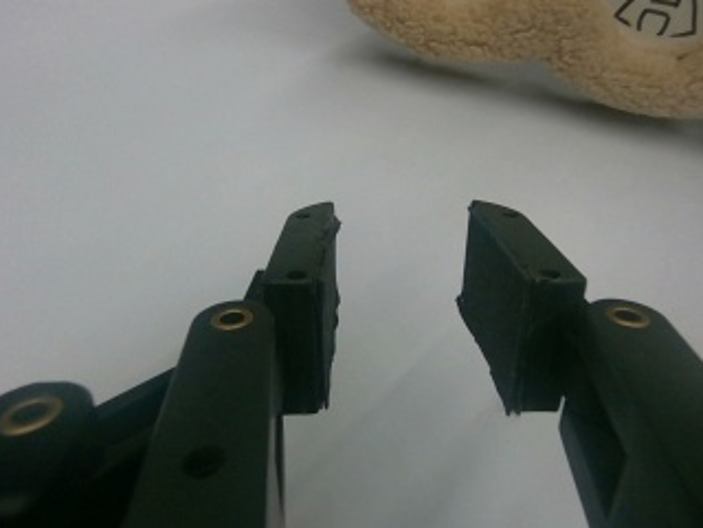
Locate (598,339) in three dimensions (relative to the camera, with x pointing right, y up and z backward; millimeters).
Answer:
(37, -11, -69)

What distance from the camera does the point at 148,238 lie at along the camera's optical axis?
0.549ft

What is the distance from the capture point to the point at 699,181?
0.202 metres

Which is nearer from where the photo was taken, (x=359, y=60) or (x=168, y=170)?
(x=168, y=170)

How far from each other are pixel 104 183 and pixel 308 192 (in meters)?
0.075

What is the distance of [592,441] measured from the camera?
0.227 ft

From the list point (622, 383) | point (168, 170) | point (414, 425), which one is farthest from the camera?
point (168, 170)

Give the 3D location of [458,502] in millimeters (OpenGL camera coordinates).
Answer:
(29, -64, -127)

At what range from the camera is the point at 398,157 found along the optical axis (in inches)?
7.77

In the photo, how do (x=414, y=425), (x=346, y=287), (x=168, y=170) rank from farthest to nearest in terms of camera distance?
1. (x=168, y=170)
2. (x=346, y=287)
3. (x=414, y=425)

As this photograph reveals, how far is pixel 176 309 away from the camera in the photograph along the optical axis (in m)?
0.154

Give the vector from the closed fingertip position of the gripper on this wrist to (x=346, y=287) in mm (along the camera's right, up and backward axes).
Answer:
(-11, -12, -54)

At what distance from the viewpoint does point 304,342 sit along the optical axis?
82mm

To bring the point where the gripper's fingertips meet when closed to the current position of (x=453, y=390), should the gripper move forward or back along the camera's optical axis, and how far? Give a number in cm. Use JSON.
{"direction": "forward", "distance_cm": 3.7}

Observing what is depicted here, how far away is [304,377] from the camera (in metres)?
0.084

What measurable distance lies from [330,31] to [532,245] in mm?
199

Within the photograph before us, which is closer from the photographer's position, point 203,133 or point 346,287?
point 346,287

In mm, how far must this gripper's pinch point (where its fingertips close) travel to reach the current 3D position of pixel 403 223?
73

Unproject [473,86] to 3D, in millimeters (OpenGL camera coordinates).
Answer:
(59, 86, -228)

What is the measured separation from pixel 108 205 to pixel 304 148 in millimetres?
76

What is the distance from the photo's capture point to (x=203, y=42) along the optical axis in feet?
0.757

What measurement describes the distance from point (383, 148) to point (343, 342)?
89 millimetres

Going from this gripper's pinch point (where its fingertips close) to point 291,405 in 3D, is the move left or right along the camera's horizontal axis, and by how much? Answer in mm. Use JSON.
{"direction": "left", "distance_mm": 20}

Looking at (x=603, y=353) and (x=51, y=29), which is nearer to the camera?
(x=603, y=353)

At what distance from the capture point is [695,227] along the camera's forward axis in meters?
0.188

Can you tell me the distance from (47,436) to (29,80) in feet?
0.679

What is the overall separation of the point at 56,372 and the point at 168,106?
0.384 feet
